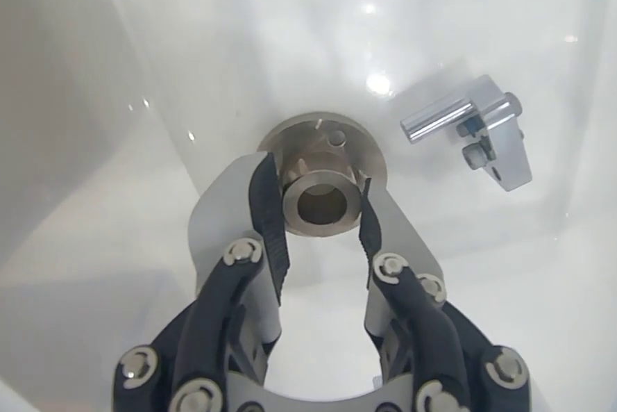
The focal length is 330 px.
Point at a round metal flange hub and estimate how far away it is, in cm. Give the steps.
Position in the image: (325, 155)
Opposite edges: (307, 114), (348, 229)
Apparent size = √((348 - 307)² + (229 - 114)²) = 122 px
Actual size ≈ 4.9 cm
Distance from the camera = focal length · actual size / apparent size = 330 · 4.9 / 122 = 13.3 cm
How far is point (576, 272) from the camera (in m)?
0.18
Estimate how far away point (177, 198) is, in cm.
14.5
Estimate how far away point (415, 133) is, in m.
0.13
